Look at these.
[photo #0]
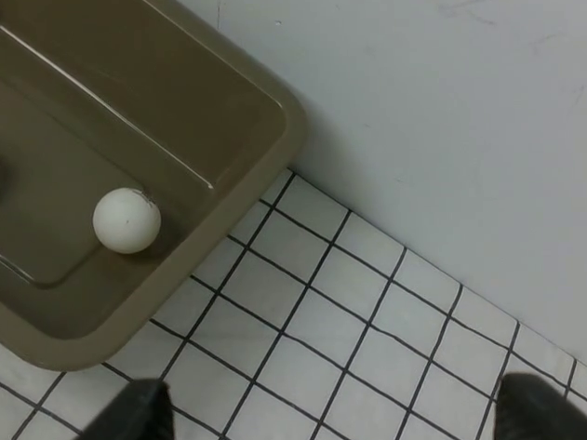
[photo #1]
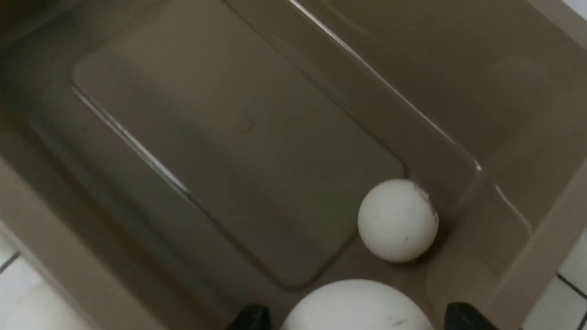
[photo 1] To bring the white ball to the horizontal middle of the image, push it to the left.
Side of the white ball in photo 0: left.
